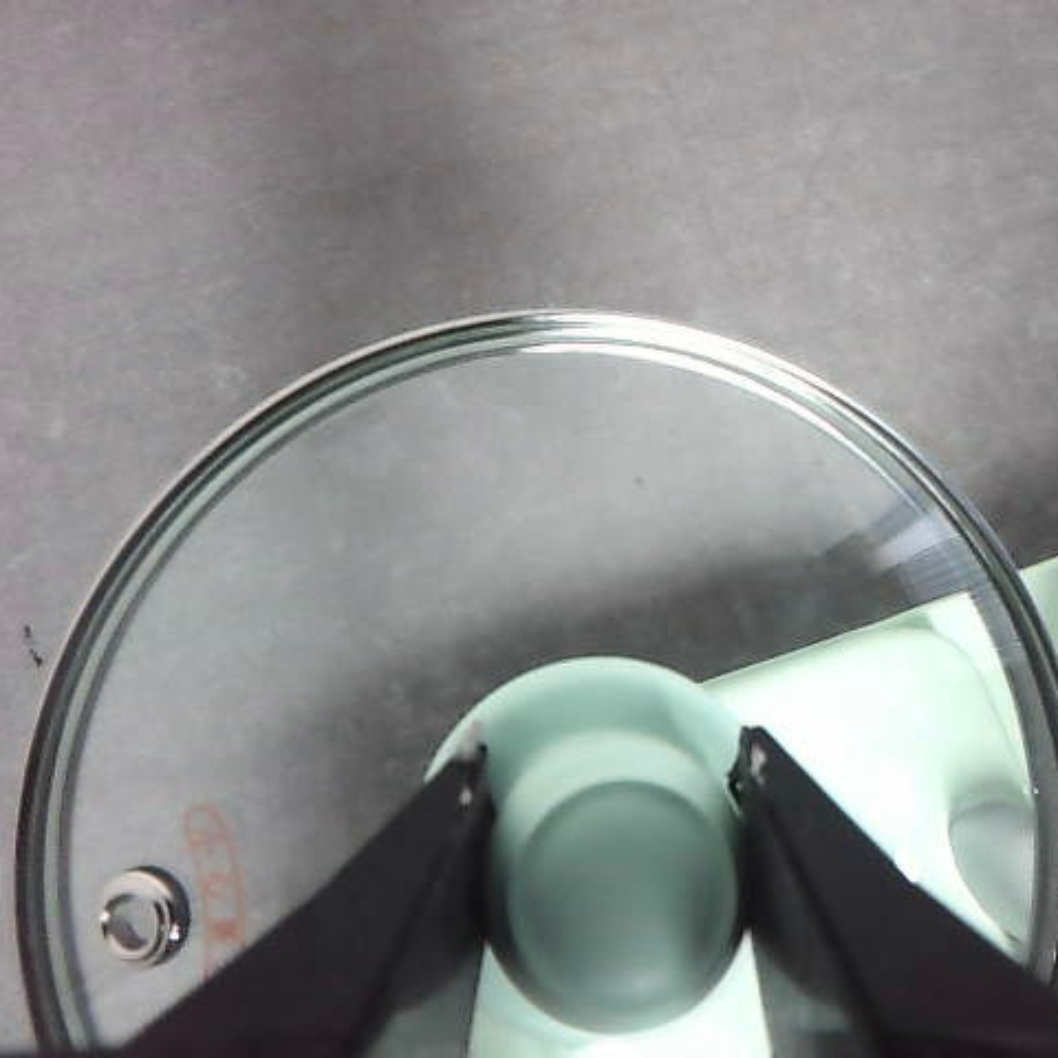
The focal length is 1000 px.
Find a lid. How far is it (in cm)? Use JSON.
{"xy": [492, 497], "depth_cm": 39.5}
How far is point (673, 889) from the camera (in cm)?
10.0
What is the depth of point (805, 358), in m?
0.42
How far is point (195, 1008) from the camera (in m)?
0.07
